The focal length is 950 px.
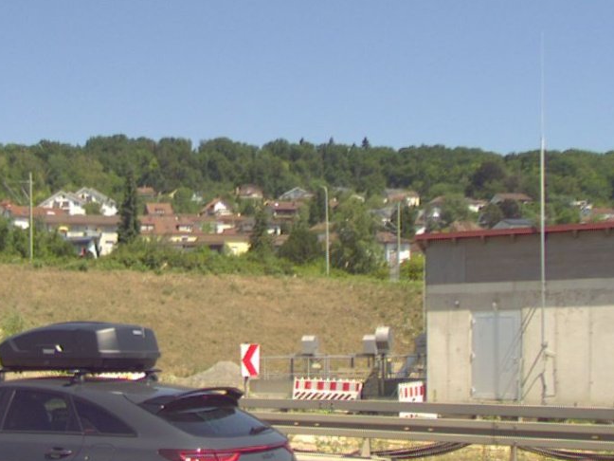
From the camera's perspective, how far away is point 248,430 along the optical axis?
628 centimetres

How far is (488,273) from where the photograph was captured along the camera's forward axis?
86.7 ft

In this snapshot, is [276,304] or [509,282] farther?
[276,304]

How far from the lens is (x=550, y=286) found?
26.0 m

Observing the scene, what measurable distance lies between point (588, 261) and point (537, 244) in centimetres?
122

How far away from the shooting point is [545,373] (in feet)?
84.6

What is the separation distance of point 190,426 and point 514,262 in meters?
20.7

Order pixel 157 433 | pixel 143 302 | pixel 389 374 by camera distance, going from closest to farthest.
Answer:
pixel 157 433 → pixel 389 374 → pixel 143 302

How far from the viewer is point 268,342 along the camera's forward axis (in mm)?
66747

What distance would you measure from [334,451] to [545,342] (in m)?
20.2

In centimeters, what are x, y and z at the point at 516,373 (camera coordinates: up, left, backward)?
(-361, -519, -2599)

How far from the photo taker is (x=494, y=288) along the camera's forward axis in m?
26.4

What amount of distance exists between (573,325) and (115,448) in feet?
68.4

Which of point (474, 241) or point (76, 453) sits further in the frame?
point (474, 241)

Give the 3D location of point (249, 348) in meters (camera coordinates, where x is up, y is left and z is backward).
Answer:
(-7.74, 3.88, -65.14)

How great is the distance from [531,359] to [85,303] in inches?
1705

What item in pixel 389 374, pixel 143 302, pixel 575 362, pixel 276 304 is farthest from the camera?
pixel 276 304

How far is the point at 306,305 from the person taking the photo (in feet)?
241

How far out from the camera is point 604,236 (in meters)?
25.7

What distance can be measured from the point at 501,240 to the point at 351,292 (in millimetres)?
51053

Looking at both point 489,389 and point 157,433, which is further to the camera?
point 489,389

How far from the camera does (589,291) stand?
2571 cm

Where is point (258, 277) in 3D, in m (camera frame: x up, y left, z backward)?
(-3.54, 3.92, -76.59)
